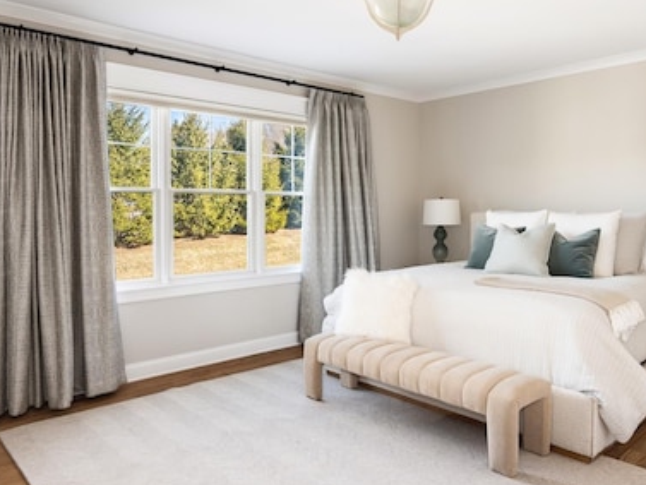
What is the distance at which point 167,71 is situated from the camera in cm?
401

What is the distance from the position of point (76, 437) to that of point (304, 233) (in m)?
2.54

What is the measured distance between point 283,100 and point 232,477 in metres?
3.19

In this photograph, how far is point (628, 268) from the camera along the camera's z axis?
3.94 m

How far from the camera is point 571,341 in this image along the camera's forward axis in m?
2.64

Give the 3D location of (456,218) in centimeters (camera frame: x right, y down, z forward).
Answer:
(127, -22, 539)

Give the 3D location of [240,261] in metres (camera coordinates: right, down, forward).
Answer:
(-0.69, 0.16, 4.64)

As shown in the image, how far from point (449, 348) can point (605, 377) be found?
79 cm

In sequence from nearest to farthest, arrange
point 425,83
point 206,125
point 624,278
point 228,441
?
point 228,441
point 624,278
point 206,125
point 425,83

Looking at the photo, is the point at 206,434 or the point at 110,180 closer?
the point at 206,434

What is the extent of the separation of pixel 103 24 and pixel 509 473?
11.5ft

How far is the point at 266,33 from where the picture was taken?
3.85 meters

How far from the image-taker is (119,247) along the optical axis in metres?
3.91

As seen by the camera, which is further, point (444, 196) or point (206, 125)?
point (444, 196)

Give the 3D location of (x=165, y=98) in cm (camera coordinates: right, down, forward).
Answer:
(-112, -102, 399)

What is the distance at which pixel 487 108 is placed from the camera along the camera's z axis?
5.39 metres

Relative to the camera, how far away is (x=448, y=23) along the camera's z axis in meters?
3.70

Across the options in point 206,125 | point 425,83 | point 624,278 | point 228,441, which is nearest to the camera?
point 228,441

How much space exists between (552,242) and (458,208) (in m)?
1.59

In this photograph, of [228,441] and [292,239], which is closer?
[228,441]

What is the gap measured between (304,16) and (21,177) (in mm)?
1955

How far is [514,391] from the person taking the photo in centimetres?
244

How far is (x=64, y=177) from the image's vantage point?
11.1 feet
